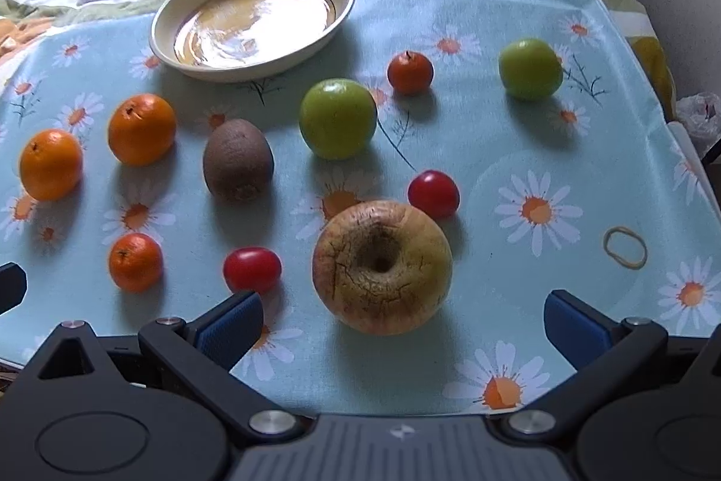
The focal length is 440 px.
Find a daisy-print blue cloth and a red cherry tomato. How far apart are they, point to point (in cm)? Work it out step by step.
Daisy-print blue cloth: at (577, 187), depth: about 31.0 cm
Red cherry tomato: at (432, 192), depth: about 27.7 cm
Offset across the image: about 11.1 cm
Depth offset = 31.0 - 27.7 = 3.3 cm
Total distance = sqrt(offset across the image^2 + depth offset^2) = sqrt(11.1^2 + 3.3^2) = 11.6 cm
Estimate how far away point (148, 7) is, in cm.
73.9
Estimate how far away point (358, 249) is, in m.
0.213
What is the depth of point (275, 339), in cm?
24.2
